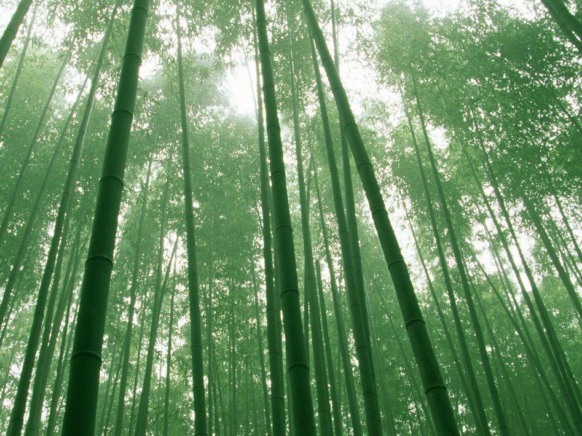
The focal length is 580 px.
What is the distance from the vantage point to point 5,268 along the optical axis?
5.12 meters

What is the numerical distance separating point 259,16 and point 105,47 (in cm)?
226

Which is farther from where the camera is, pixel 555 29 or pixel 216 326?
pixel 216 326

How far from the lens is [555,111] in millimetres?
5175

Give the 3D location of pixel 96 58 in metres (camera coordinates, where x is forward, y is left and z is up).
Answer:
(4.97, 1.72, 1.41)

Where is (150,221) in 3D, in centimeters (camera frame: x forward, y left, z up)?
(620, 153, -4)

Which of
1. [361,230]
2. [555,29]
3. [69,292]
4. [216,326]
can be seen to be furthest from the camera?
[361,230]

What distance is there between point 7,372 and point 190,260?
5.26m

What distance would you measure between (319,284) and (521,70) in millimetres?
2889

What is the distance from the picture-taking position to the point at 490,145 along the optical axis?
5540mm

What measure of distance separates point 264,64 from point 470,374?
7.74 ft

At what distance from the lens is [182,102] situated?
11.6 ft

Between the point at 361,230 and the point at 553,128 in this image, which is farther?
the point at 361,230

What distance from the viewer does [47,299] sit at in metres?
2.76

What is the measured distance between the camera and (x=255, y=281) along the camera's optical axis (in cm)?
510

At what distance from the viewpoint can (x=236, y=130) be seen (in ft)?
20.5

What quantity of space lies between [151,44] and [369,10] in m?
1.97

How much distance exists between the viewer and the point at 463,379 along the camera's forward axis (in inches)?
144

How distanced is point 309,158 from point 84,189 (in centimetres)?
218

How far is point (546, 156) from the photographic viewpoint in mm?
5409

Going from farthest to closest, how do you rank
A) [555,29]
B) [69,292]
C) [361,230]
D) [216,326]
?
[361,230]
[216,326]
[555,29]
[69,292]

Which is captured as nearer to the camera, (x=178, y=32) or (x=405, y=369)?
(x=178, y=32)

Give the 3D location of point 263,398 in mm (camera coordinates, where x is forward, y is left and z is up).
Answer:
(5117, 256, -1584)
